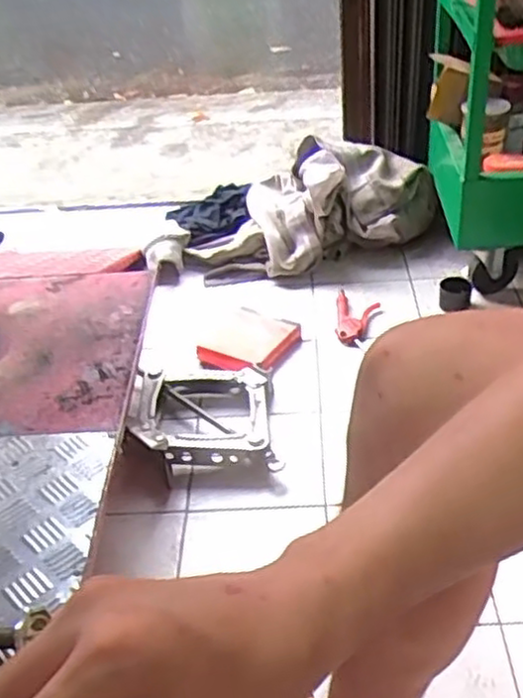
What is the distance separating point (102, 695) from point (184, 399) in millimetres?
926

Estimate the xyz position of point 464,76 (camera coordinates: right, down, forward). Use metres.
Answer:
(0.367, -0.489, 1.315)

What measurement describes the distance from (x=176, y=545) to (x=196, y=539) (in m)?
0.03

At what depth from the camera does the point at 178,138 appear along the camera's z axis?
2089mm

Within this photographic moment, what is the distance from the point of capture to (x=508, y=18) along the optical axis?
1.22 m

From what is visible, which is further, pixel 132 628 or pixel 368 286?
pixel 368 286

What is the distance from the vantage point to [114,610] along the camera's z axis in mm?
229

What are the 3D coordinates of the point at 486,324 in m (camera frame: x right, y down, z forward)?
(0.124, -0.013, 0.388)

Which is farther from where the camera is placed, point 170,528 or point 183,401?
point 183,401

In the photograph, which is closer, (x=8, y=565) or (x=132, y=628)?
(x=132, y=628)

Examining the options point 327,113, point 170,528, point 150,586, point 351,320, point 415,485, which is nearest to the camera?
point 150,586

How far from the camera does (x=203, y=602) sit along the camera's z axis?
245mm

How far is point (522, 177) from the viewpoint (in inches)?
46.98

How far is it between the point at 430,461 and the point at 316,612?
0.08 meters

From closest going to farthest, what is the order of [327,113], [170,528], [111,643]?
[111,643] → [170,528] → [327,113]

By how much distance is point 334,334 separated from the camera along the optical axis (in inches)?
50.17

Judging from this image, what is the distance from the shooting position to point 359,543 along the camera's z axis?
10.78 inches

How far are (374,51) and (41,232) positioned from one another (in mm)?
830

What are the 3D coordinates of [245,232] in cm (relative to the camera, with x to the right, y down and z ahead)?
(-3.2, -23.6, 148.9)

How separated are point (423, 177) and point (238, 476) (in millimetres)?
789

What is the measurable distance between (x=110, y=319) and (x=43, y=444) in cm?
26.0

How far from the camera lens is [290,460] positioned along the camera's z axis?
1.01m

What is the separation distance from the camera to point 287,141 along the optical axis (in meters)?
2.09
